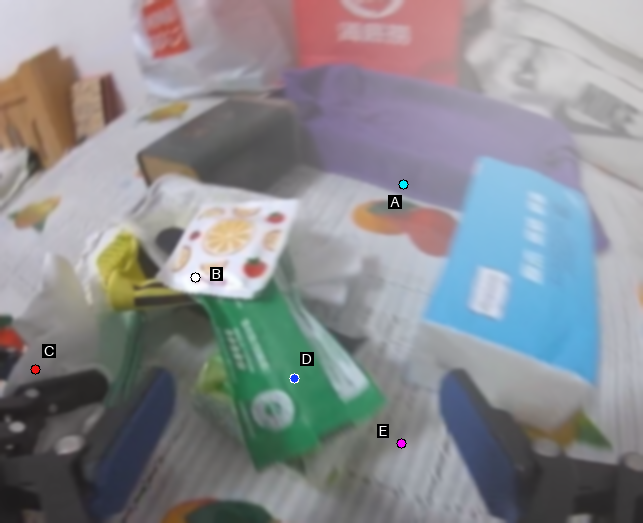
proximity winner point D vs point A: point D
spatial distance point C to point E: 18 cm
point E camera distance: 15 cm
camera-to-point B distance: 17 cm
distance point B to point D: 7 cm
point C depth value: 13 cm
